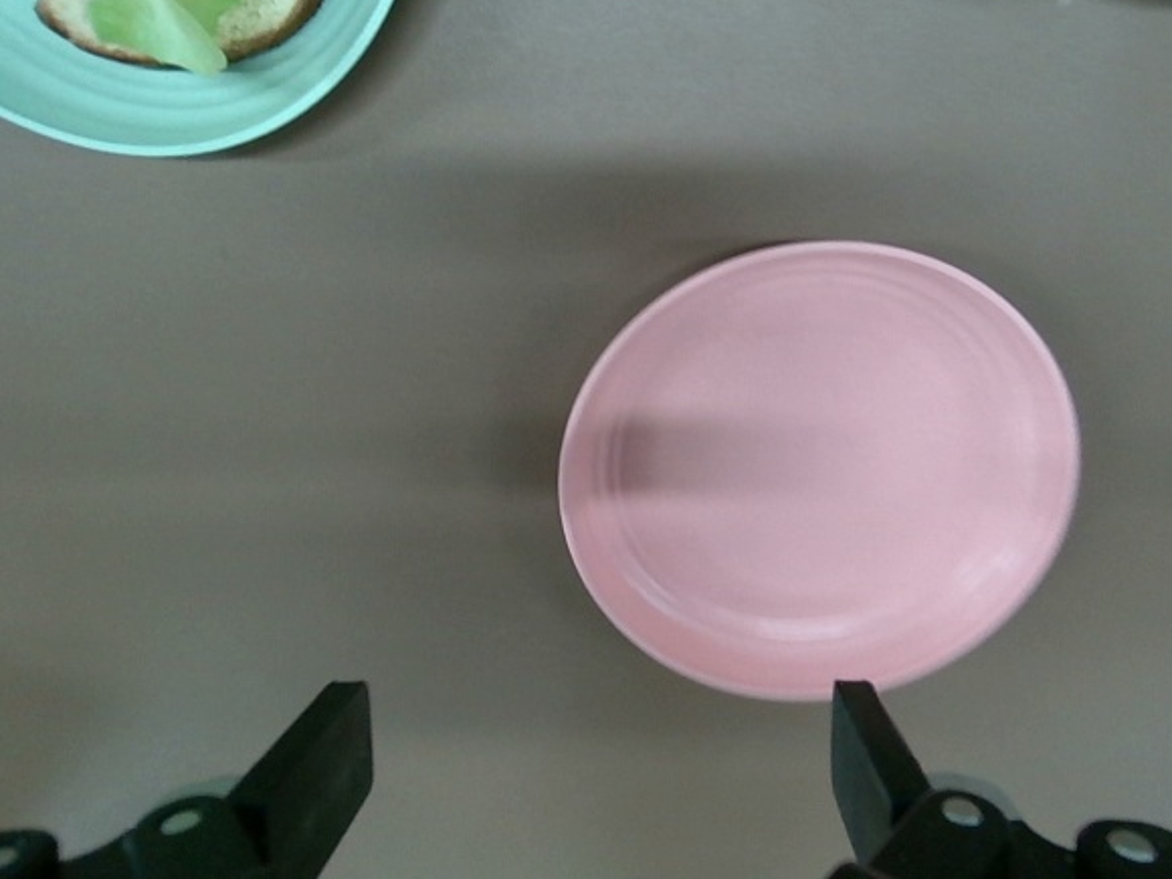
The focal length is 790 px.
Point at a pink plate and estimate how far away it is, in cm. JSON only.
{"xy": [821, 465], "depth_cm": 32.3}
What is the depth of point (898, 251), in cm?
26.9
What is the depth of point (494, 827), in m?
0.408
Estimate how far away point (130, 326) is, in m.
0.308
